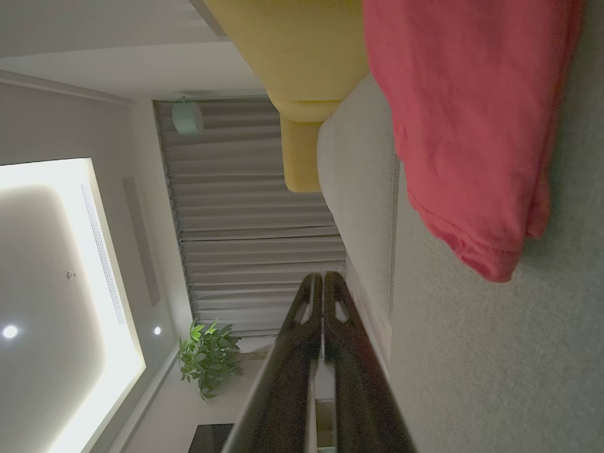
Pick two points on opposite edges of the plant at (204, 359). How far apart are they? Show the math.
Actual size ≈ 71.1 cm
Opposite edges: (186, 380), (231, 328)
Size in the image = √((231 − 186)² + (380 − 328)²) = 69 px
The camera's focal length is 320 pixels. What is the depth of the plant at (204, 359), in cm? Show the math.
Depth = focal length × actual size ÷ size in the image = 320 × 71.1 ÷ 69 = 329.7 cm
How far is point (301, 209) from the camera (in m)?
3.81
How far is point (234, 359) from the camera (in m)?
3.66
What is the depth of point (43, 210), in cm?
223.8
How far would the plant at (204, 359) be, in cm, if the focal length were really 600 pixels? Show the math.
Depth = focal length × actual size ÷ size in the image = 600 × 71.1 ÷ 69 = 618.3 cm
